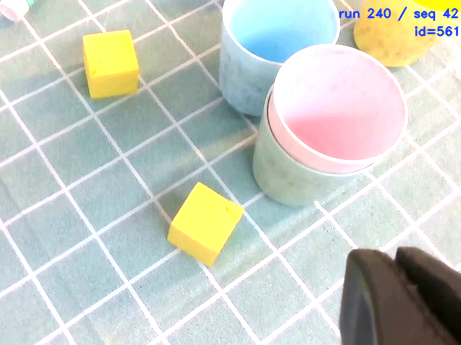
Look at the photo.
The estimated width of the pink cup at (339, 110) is 3.0 inches.
